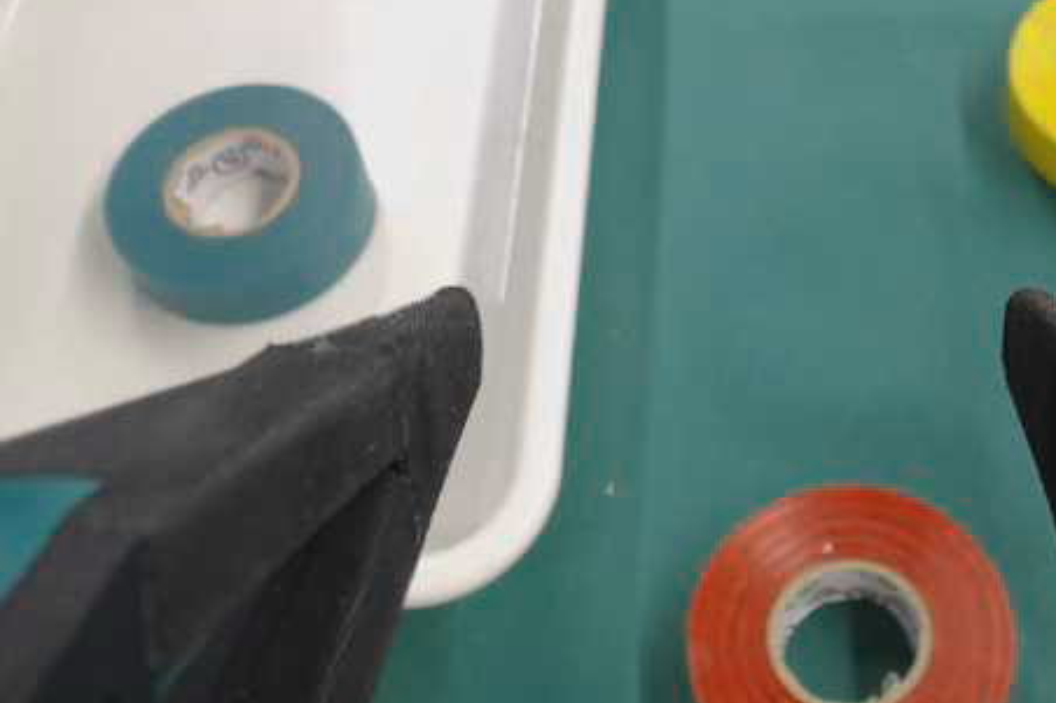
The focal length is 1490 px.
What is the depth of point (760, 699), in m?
0.33
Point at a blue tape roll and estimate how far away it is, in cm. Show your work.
Position in the image: (241, 197)
Edges: (120, 252), (358, 157)
Size in pixels = sqrt((358 - 120)^2 + (252 - 157)^2) = 256 px
True size: about 6.8 cm
Distance from the camera = focal length * true size / size in pixels = 1490 * 6.8 / 256 = 39.6 cm
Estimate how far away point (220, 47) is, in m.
0.47
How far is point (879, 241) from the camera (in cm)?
41.7
